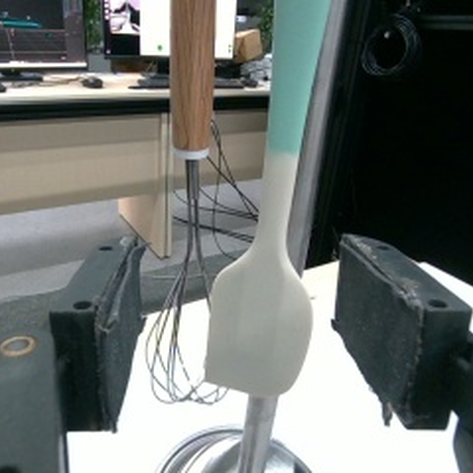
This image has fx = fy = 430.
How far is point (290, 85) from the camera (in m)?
0.132
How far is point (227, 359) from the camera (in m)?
0.181
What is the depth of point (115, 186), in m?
1.814
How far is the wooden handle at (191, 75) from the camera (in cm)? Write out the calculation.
Actual size ~ 1.6 cm
Edges: (171, 75), (213, 76)
Size in the image = sqrt((213 - 171)**2 + (76 - 75)**2) = 42 px
Depth = focal length * actual size / size in the image = 430 * 1.6 / 42 = 16.4 cm
